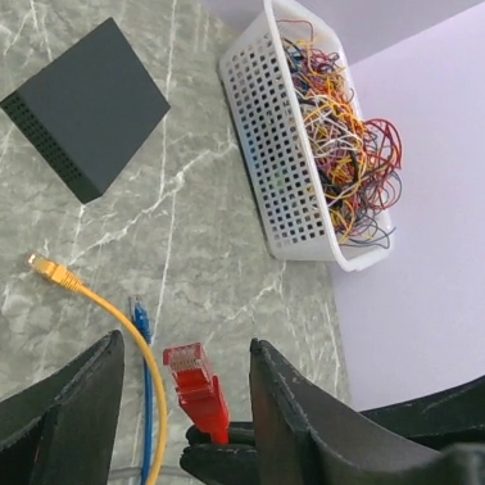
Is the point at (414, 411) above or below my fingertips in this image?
below
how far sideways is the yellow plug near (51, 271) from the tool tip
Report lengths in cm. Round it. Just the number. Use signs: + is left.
11
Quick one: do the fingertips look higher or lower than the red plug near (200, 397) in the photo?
higher
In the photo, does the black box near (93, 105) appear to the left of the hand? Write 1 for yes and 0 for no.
1
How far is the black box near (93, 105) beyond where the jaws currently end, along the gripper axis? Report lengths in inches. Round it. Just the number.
12
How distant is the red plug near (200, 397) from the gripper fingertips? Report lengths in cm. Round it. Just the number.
2
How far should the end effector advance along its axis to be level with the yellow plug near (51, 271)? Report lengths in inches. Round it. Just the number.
7
